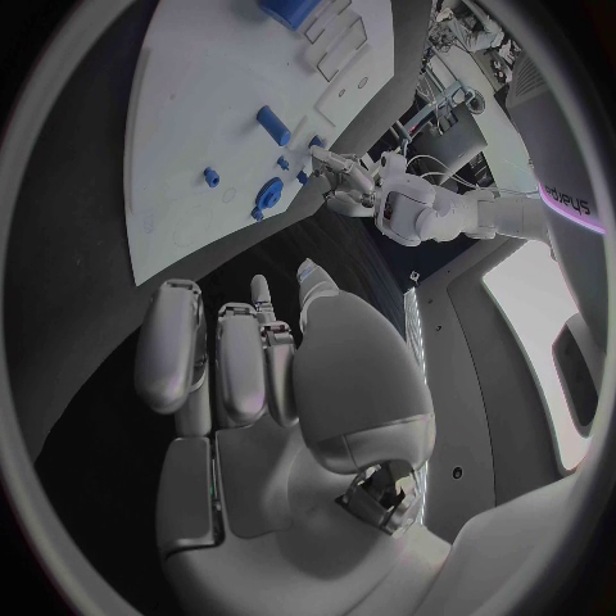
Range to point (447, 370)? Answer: 47.5 inches.
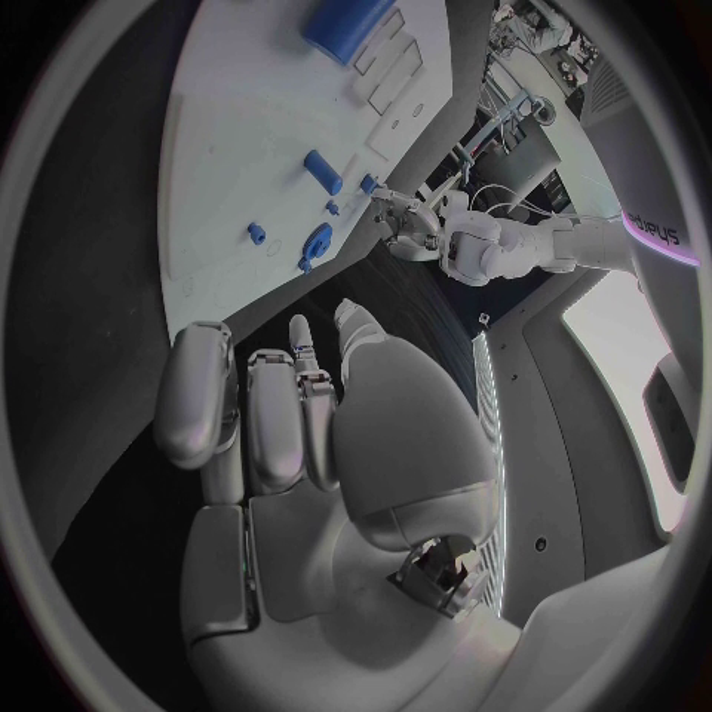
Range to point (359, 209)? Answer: 14.4 inches.
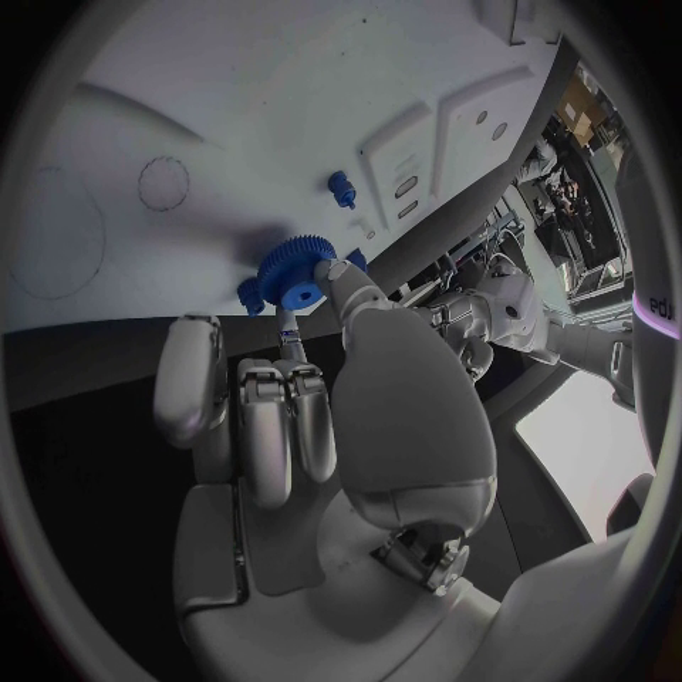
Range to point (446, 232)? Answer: 13.9 inches.
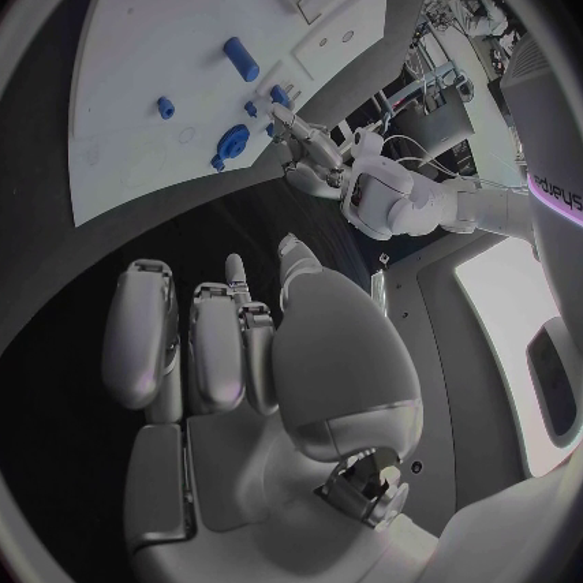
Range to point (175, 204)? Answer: 11.6 inches.
